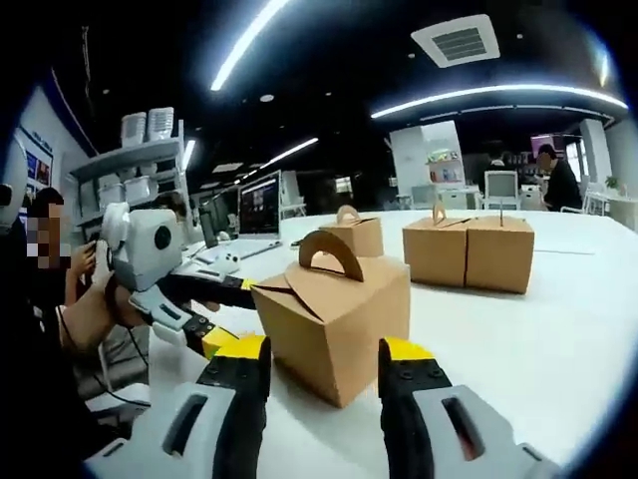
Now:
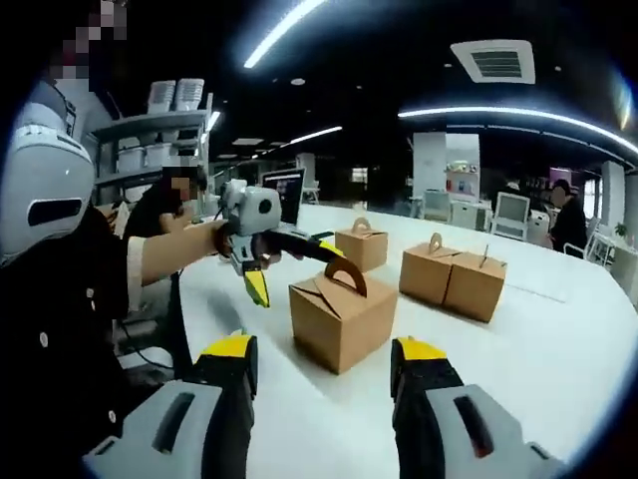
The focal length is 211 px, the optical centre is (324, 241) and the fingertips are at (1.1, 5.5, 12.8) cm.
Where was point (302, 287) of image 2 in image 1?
[266, 285]
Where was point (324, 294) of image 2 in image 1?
[296, 289]
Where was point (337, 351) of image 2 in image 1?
[330, 372]
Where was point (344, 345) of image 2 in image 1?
[337, 361]
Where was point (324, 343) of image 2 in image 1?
[311, 364]
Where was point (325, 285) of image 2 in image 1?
[300, 277]
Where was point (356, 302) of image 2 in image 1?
[348, 292]
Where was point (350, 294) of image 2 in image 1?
[337, 283]
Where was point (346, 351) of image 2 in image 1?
[344, 369]
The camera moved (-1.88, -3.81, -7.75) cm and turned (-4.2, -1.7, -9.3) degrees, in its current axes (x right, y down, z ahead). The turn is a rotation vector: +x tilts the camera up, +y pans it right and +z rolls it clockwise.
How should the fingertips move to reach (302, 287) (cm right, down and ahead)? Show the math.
Same point in image 1: (266, 285)
Lens distortion: small
Corrected for the turn = (266, 285) rotated by (4.2, 1.7, 9.3) degrees = (268, 260)
Disparity in x = 268 - 302 = -34 px
Pixels from centre = 268 - 324 = -56 px
Depth = (focal length · move right - pixels from centre · move ahead) / disparity = (211 · (-1.88) - (-56) · (-7.75)) / (-34) = (-396.68 - 434) / (-34) = -830.68 / (-34) = 24.4 cm
Right of the camera ≈ -2.5 cm
Down from the camera ≈ 5.5 cm
Offset = (right, down, depth) - fingertips = (-2.5, 5.5, 24.4) - (1.1, 5.5, 12.8) = (-3.6, 0.0, 11.6) cm
Between the fingers? no
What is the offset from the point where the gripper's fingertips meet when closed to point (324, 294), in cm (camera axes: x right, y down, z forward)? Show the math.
Same point in image 1: (296, 289)
Lens distortion: small
Corrected for the turn = (296, 289) rotated by (4.2, 1.7, 9.3) degrees = (297, 268)
Disparity in x = 297 - 324 = -27 px
Pixels from centre = 297 - 324 = -27 px
Depth = (focal length · move right - pixels from centre · move ahead) / disparity = (211 · (-1.88) - (-27) · (-7.75)) / (-27) = (-396.68 - 209.25) / (-27) = -605.93 / (-27) = 22.4 cm
Right of the camera ≈ 0.0 cm
Down from the camera ≈ 5.8 cm
Offset = (right, down, depth) - fingertips = (0.0, 5.8, 22.4) - (1.1, 5.5, 12.8) = (-1.1, 0.3, 9.6) cm
Between the fingers? no
